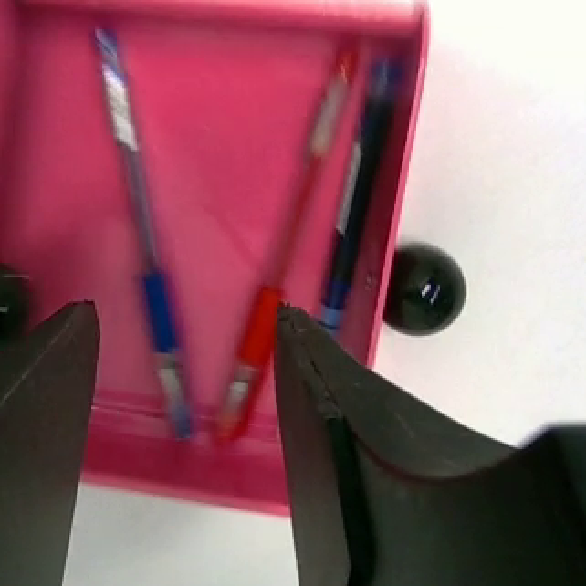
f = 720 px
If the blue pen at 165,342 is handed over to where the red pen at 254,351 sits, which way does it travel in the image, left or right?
right
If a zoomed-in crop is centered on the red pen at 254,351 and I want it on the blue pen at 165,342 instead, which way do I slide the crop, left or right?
left
